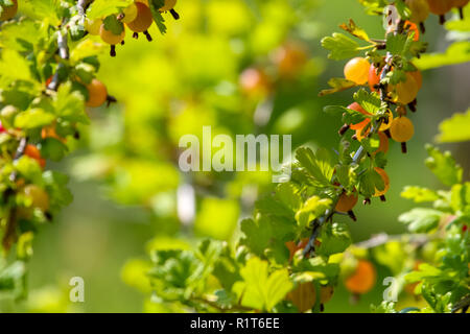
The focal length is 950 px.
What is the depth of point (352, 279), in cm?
65.7
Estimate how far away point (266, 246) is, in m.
0.483
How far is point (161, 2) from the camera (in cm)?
44.4
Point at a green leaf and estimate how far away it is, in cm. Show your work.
Location: (262, 285)
Endpoints: (236, 283), (291, 288)
Apparent size = √((291 - 236)² + (288 - 283)²) = 55 px
True size ≈ 2.8 cm
Distance = focal length · true size / apparent size = 950 · 2.8 / 55 = 48.4 cm
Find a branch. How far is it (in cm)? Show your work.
Location: (356, 157)
Endpoints: (304, 255), (402, 23)
Apparent size = √((402 - 304)² + (255 - 23)²) = 252 px
True size ≈ 12.4 cm
Distance = focal length · true size / apparent size = 950 · 12.4 / 252 = 46.7 cm
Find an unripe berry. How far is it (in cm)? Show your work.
Location: (406, 90)
Endpoints: (399, 102), (414, 76)
Apparent size = √((414 - 399)² + (102 - 76)²) = 30 px
True size ≈ 1.4 cm
Distance = focal length · true size / apparent size = 950 · 1.4 / 30 = 44.3 cm
